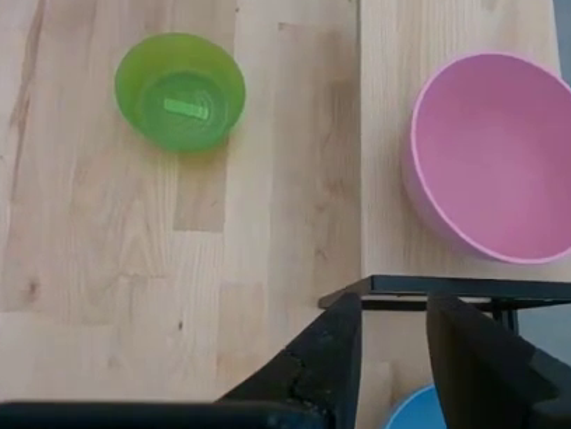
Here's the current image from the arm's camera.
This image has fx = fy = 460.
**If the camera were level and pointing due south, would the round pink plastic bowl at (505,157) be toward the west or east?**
west

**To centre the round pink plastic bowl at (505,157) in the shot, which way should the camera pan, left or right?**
right

